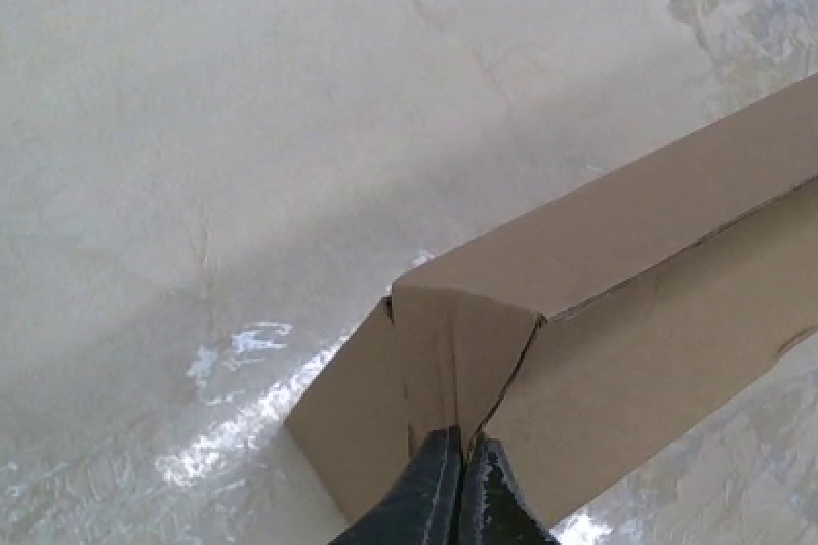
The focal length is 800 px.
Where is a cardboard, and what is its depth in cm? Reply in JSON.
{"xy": [581, 332], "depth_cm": 18.3}
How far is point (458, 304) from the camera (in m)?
0.146
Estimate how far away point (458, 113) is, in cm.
39.9
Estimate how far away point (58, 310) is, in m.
0.311
